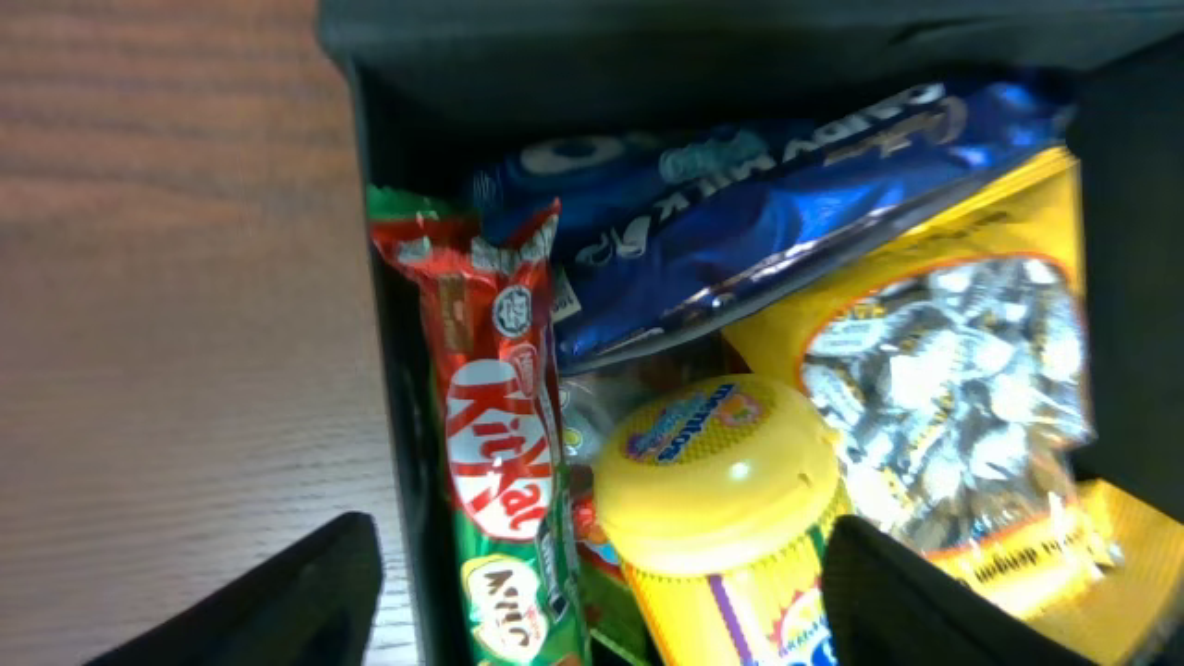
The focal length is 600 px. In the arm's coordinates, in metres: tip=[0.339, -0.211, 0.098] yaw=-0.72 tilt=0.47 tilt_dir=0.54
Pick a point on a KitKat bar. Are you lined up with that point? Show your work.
KitKat bar: at (483, 283)
Spot straight below the gripper: (572, 504)
Error right in the picture ≈ -0.017 m
Error up in the picture ≈ 0.042 m
Picture right, in the arm's axes = (cos(yaw), sin(yaw)) = (cos(-0.72), sin(-0.72)) = (0.752, -0.659)
Picture up, in the arm's axes = (-sin(yaw), cos(yaw)) = (0.659, 0.752)
Move = error right * picture right + error up * picture up = -0.017 * (0.752, -0.659) + 0.042 * (0.659, 0.752) = (0.015, 0.043) m
Target = tip + move = (0.339, -0.211) + (0.015, 0.043) = (0.354, -0.168) m
Length of the move = sqrt(0.015^2 + 0.043^2) = 0.046 m
Lined up (within 0.02 m)? 0.046 >= 0.02, so no
